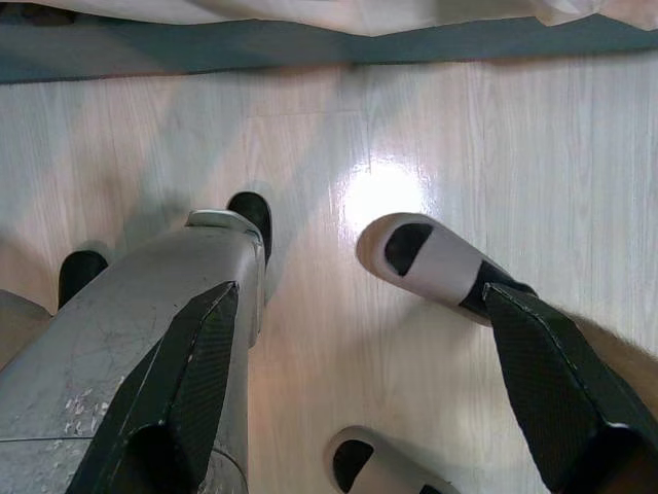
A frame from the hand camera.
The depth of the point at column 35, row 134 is 589 millimeters.
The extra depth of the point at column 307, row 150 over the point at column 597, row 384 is 553 millimeters.
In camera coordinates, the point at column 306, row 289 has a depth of 631 millimeters.
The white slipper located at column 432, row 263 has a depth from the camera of 586 millimeters.
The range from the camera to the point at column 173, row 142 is 608 millimeters.
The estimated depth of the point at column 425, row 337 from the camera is 648 millimeters.
